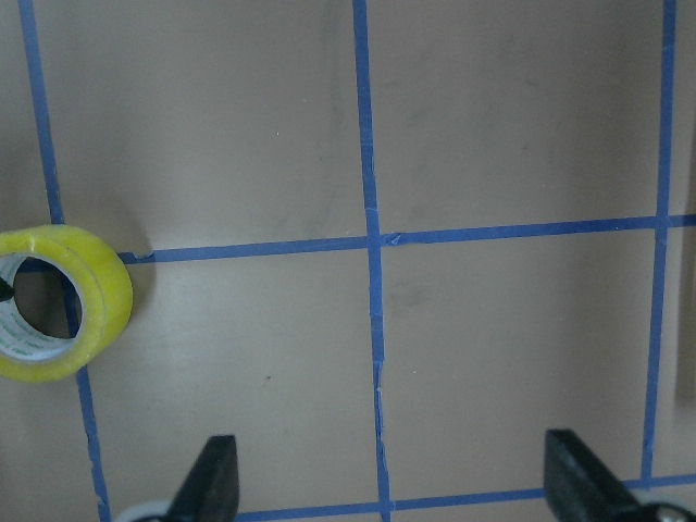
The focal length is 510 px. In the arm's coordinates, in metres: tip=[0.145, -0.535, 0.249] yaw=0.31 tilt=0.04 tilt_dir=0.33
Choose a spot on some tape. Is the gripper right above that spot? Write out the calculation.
Tape: at (33, 356)
Where the gripper would land: (353, 297)
Error right in the image: about -0.242 m
Error up in the image: about -0.033 m
Image right, in the arm's axes = (cos(yaw), sin(yaw)) = (cos(0.31), sin(0.31)) = (0.952, 0.305)
Image up, in the arm's axes = (-sin(yaw), cos(yaw)) = (-0.305, 0.952)
Move = error right * image right + error up * image up = -0.242 * (0.952, 0.305) + (-0.033) * (-0.305, 0.952) = (-0.220, -0.105) m
Target = tip + move = (0.145, -0.535) + (-0.220, -0.105) = (-0.075, -0.640) m
Length of the move = sqrt((-0.220)^2 + (-0.105)^2) = 0.244 m
Lined up (within 0.02 m)? 0.244 >= 0.02, so no
